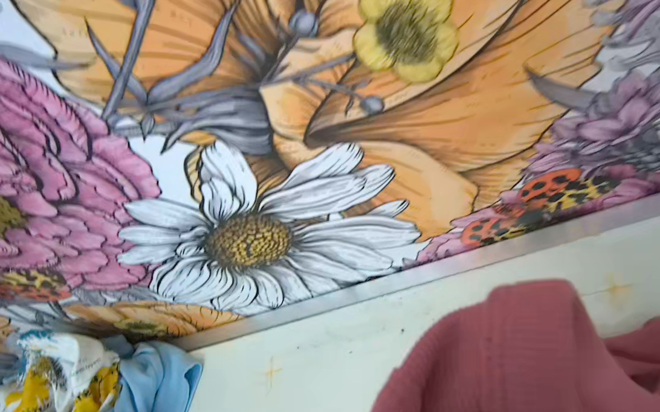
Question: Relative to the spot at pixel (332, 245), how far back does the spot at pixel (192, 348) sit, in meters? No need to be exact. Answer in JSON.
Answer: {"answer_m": 0.18}

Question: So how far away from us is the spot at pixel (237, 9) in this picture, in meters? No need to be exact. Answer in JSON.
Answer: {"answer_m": 0.22}

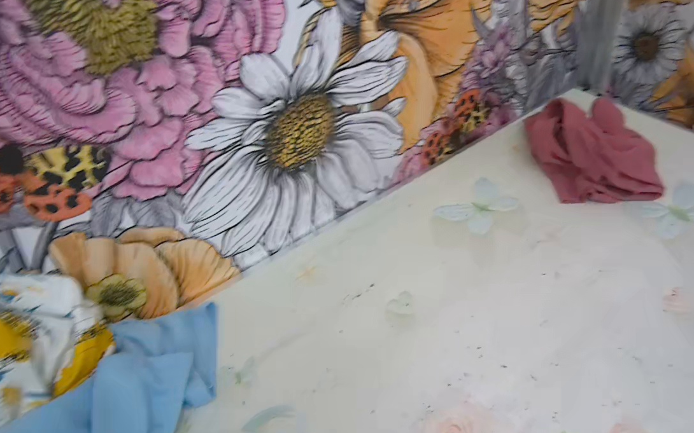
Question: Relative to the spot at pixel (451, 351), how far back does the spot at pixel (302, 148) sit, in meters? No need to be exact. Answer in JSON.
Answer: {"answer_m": 0.14}

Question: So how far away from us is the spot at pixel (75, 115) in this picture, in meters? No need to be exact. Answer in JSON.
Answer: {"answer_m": 0.44}

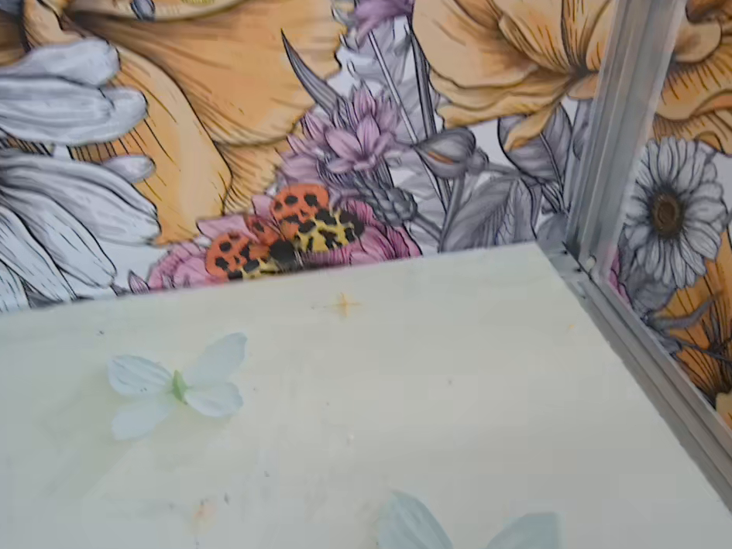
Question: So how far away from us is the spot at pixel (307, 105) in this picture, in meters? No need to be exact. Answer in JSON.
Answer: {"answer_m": 0.44}

